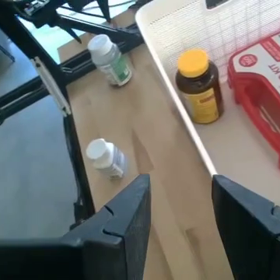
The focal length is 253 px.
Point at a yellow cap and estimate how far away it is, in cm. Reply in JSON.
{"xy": [193, 62], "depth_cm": 38.6}
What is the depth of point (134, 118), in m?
0.550
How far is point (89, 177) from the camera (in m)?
0.510
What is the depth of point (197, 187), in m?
0.432
